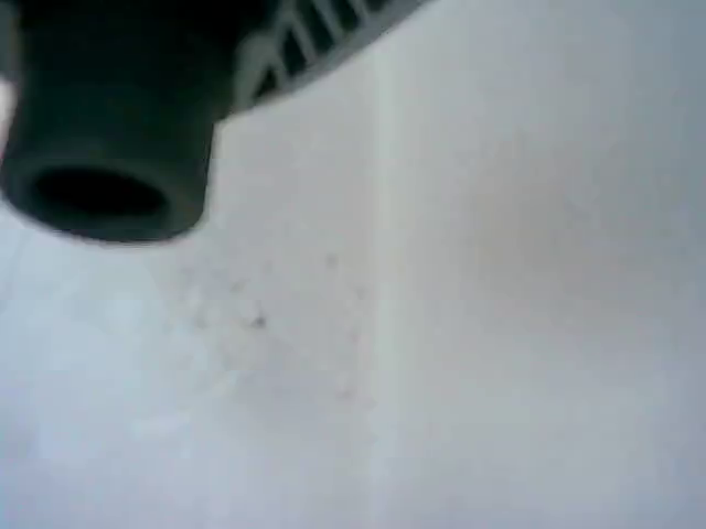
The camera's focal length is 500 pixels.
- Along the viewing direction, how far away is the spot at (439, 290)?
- Approximately 7.9 in
